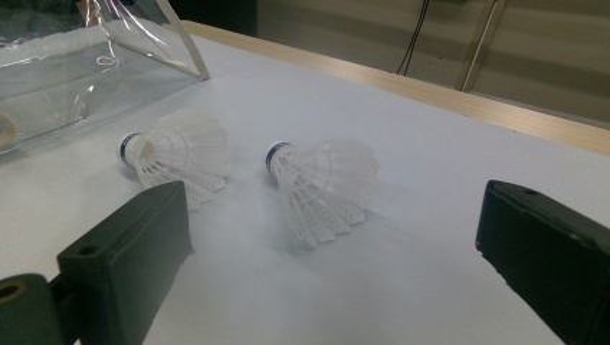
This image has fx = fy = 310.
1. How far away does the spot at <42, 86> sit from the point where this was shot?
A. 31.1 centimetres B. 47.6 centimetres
A
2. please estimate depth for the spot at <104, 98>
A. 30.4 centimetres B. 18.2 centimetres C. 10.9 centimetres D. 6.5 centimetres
A
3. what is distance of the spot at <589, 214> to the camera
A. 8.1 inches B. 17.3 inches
A
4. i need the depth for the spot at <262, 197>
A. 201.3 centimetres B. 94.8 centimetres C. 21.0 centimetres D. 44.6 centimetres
C
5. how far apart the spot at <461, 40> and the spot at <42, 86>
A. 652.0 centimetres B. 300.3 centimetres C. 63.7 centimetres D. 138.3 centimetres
D
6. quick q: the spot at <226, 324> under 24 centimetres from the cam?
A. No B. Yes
B
